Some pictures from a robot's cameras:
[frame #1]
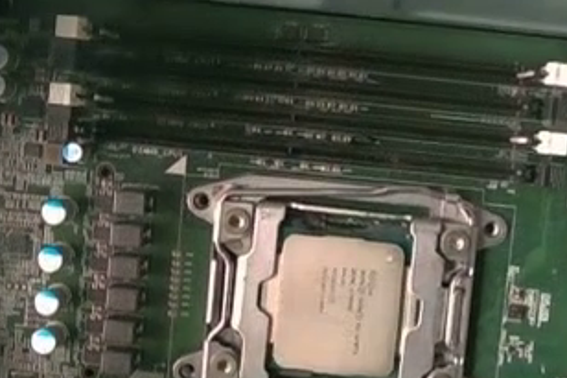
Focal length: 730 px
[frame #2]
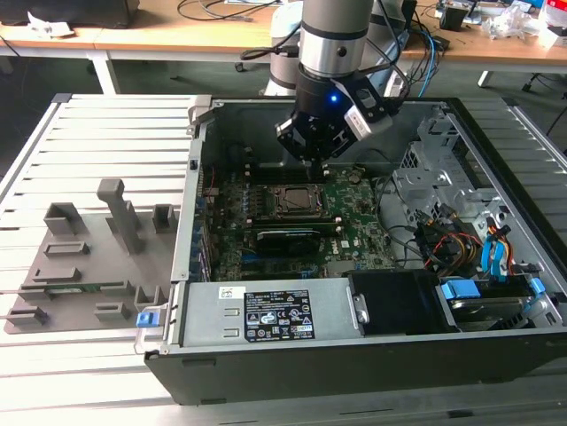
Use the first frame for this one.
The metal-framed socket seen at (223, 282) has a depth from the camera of 235 mm.
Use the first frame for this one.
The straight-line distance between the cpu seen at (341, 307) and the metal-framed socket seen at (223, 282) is 39 mm.
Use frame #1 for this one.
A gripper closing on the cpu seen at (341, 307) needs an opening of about 43 mm.
